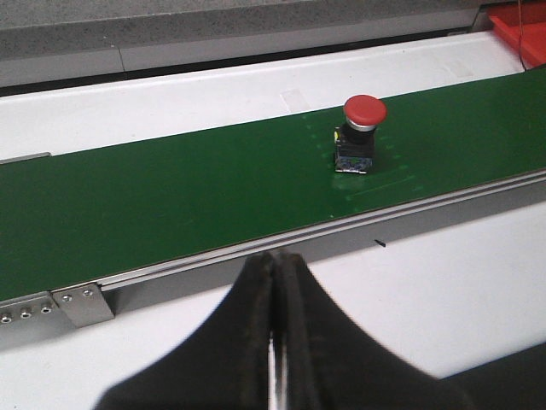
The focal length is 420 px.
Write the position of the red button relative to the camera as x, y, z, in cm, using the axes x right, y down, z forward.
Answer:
(8.4, -7.0, 38.7)
